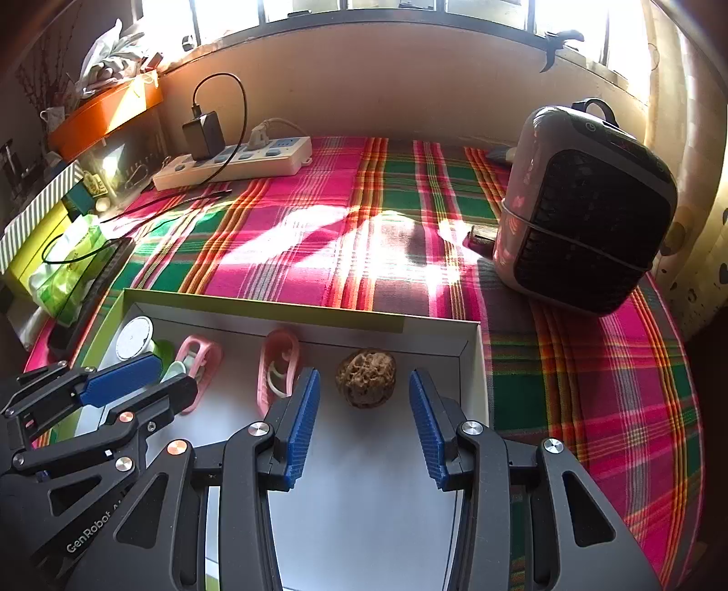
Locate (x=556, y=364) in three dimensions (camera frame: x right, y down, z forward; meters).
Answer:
(0.124, 0.038, 0.145)

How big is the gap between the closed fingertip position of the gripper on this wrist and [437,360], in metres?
0.047

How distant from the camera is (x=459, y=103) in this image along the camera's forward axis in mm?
317

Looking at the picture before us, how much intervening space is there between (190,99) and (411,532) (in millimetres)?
648

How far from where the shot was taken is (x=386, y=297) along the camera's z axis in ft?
0.598

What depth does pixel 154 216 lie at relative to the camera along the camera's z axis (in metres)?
0.250

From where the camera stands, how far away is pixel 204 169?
29.8 cm

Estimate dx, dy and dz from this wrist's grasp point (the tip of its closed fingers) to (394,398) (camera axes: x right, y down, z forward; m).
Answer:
(0.016, 0.012, 0.010)

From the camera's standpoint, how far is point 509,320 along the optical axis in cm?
16.7

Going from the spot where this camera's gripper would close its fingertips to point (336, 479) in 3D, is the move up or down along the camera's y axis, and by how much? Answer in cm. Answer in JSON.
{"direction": "down", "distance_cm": 4.8}

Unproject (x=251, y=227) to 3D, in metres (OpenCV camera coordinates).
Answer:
(-0.101, -0.071, 0.237)

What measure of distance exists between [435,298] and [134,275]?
27.9cm

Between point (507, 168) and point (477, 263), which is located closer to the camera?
point (477, 263)

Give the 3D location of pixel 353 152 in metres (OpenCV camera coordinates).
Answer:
(-0.011, -0.204, 0.335)

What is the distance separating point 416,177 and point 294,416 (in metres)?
0.281

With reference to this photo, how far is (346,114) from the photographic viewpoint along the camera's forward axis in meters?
0.367

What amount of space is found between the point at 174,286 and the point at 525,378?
267mm

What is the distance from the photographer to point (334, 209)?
9.71 inches

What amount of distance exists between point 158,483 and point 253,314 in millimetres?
107

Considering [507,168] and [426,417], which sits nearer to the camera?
[426,417]

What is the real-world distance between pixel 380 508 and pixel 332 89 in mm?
490

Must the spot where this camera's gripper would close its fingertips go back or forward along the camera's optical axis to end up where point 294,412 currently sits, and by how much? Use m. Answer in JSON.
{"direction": "back", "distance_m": 0.041}

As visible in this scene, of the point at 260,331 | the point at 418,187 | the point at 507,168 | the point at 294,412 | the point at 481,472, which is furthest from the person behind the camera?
the point at 507,168

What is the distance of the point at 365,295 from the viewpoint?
18.3cm

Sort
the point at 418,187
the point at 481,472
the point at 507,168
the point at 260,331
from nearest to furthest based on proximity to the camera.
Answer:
1. the point at 481,472
2. the point at 260,331
3. the point at 418,187
4. the point at 507,168

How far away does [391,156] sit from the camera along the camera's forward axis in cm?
32.2
